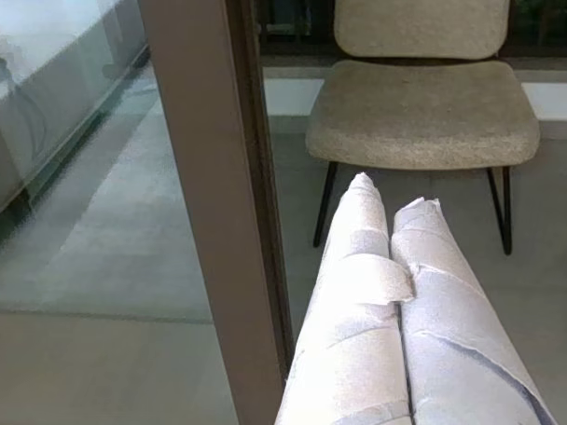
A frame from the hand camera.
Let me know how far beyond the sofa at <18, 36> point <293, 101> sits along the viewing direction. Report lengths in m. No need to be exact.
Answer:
The depth offset of point <293, 101> relative to the sofa at <18, 36> is 1.5 metres.
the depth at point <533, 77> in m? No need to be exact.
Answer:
From the lens, point <533, 77> is about 2.0 metres away.
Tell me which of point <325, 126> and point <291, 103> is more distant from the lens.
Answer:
Between point <325, 126> and point <291, 103>, the greater distance from the camera belongs to point <291, 103>.
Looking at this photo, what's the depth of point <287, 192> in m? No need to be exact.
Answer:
The camera is separated from point <287, 192> by 1.9 metres.
